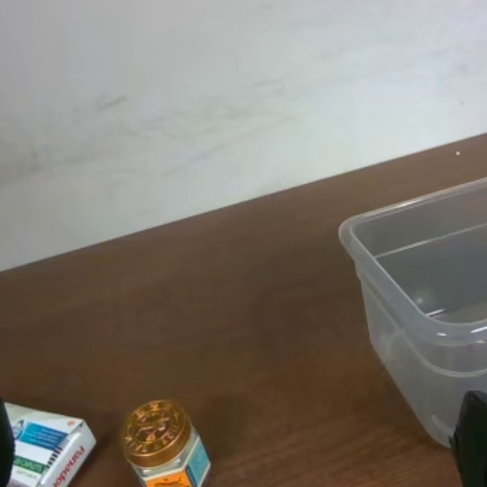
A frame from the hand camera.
**Question:** Sideways adjustment for the box seen at (55,439)?
[a] left: 11.9 centimetres
[b] right: 11.9 centimetres
**Answer:** a

**Question:** Estimate how far the jar seen at (166,453) sits to the left or right of the gripper tips.
[a] left: 3.9 centimetres
[b] right: 3.9 centimetres
**Answer:** a

**Question:** In the wrist camera, up or down from the end effector centerline, how far is the jar seen at (166,453)?
[a] up: 13.5 centimetres
[b] down: 13.5 centimetres
**Answer:** b

**Question:** tcp to the jar seen at (166,453) along the approach axis, how far
[a] 10.7 centimetres
[b] 15.4 centimetres
**Answer:** a

**Question:** how far is the box seen at (55,439) in front of gripper along the direction its pointing
[a] 4.7 centimetres
[b] 6.8 centimetres
[c] 14.5 centimetres
[d] 9.9 centimetres
**Answer:** c

